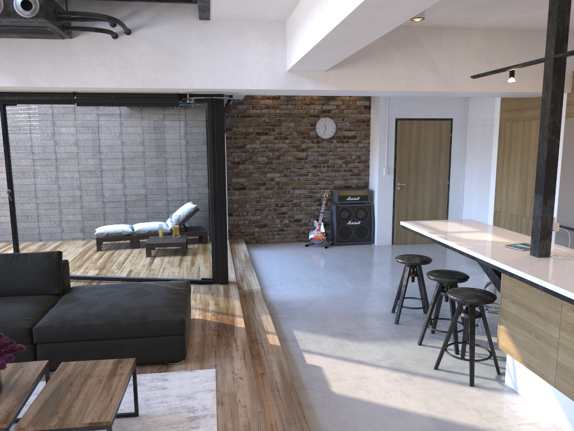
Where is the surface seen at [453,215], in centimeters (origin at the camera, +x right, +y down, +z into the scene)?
(288, -14, 862)

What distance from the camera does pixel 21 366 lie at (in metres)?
2.72

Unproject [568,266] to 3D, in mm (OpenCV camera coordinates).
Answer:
(1928, 295, 3409)

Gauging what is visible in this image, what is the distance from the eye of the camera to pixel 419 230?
4877mm

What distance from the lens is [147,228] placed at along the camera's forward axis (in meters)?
5.56

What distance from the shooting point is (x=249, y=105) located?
8256 millimetres

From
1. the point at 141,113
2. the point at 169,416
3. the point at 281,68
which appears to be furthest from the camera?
the point at 141,113

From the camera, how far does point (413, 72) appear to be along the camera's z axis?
494 cm

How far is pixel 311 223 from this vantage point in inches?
344

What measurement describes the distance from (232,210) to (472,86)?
460 centimetres

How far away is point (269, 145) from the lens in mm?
8410

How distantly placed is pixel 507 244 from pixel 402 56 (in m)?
2.11

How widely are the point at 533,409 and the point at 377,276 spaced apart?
10.8 feet

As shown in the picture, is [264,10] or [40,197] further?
[40,197]

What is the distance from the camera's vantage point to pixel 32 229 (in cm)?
577

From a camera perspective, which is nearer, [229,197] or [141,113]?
[141,113]

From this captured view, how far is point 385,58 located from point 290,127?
3.66m

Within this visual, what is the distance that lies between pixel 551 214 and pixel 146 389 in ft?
10.1

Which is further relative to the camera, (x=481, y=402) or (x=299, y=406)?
(x=481, y=402)

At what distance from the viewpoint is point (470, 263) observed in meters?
7.22

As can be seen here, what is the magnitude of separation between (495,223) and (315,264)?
99.1 inches

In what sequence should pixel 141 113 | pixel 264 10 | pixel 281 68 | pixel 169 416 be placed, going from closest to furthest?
pixel 169 416 < pixel 264 10 < pixel 281 68 < pixel 141 113

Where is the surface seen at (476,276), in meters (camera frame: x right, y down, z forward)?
(2.49, 0.70, 6.53)
